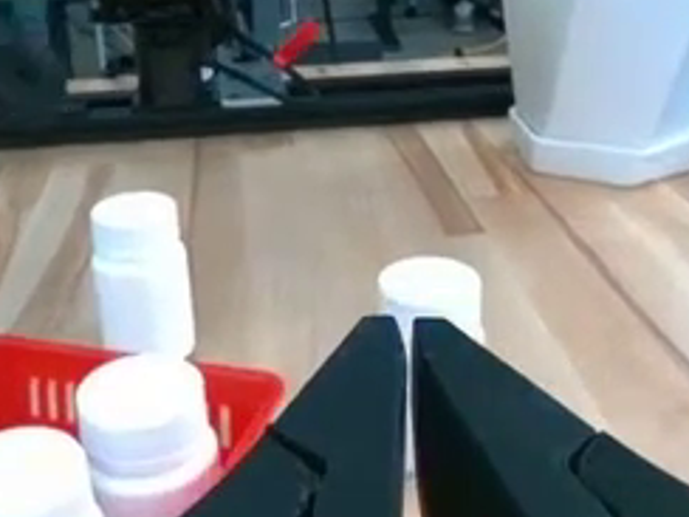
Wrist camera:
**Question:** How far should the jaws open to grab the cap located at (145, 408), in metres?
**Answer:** Probably around 0.034 metres.

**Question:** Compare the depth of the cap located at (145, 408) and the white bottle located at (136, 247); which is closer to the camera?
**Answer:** The cap.

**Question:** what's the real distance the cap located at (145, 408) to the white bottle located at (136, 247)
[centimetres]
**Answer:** The distance is about 13.7 centimetres.

